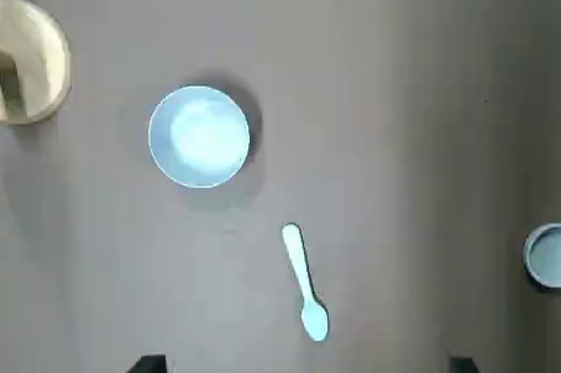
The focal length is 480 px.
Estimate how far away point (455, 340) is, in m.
0.647
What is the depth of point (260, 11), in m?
0.584
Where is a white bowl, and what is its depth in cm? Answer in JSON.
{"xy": [198, 134], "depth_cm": 59.9}
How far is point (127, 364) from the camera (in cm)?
64.9
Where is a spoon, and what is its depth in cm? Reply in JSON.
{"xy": [313, 314], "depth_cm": 63.6}
